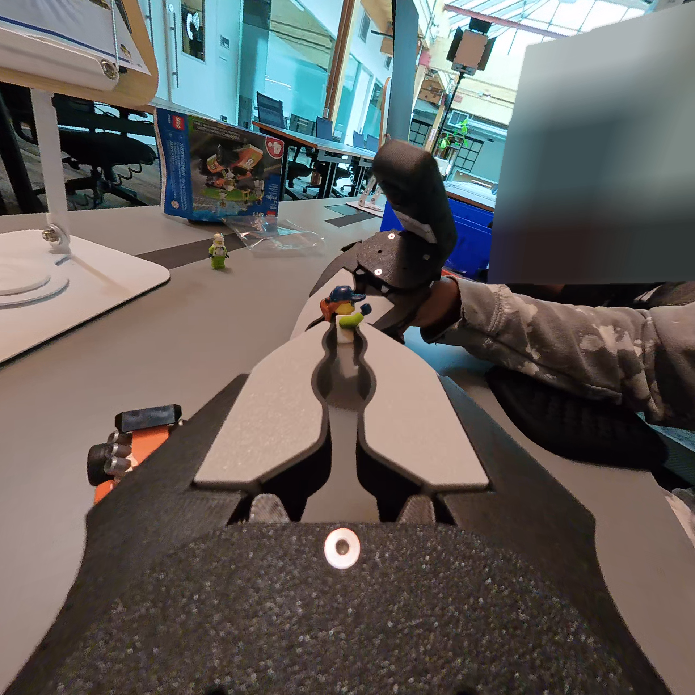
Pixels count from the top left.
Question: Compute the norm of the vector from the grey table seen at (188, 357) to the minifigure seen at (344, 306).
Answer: 17 centimetres

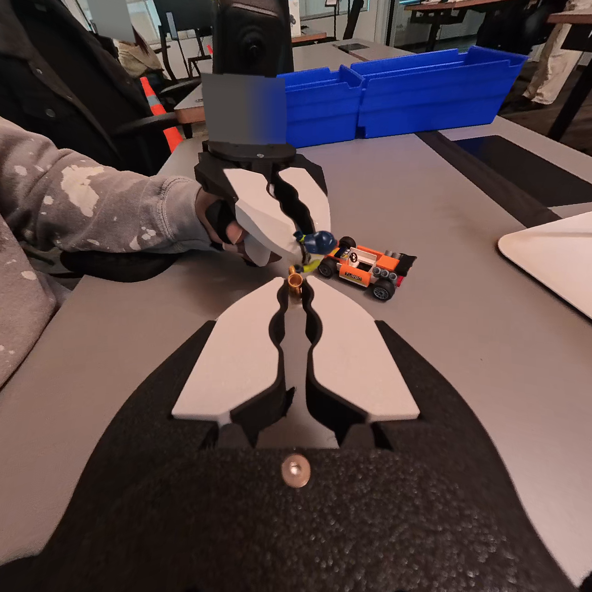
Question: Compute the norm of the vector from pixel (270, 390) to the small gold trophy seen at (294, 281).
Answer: 8 centimetres

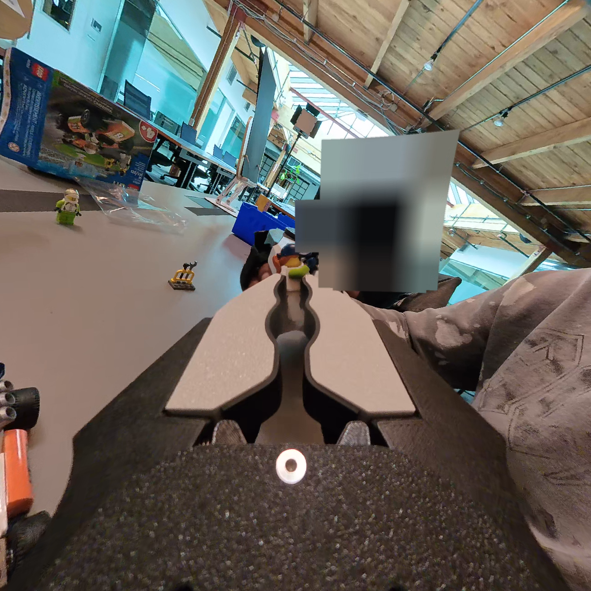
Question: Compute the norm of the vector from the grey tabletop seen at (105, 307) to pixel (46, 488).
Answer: 15 centimetres

